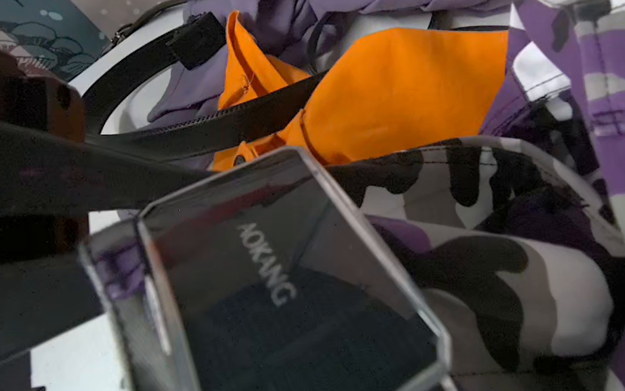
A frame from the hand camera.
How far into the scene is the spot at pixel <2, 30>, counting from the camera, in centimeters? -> 67.6 centimeters.
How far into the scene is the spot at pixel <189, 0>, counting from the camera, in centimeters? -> 65.3 centimeters.
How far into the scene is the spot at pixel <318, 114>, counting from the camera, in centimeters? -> 36.9 centimeters.
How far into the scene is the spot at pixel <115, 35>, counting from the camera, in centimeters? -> 70.8 centimeters.
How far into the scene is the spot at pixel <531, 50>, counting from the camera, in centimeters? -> 20.2 centimeters.
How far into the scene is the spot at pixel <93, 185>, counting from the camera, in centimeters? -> 11.6 centimeters.
